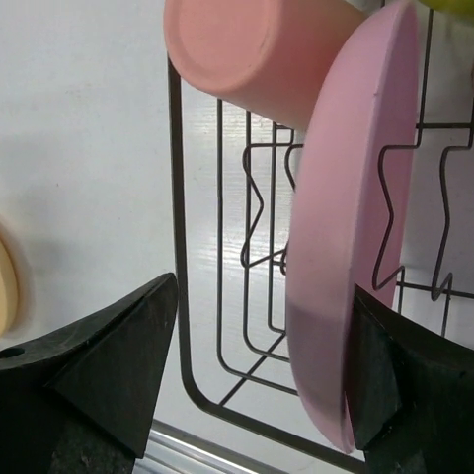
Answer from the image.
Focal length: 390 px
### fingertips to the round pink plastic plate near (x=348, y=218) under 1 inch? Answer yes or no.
No.

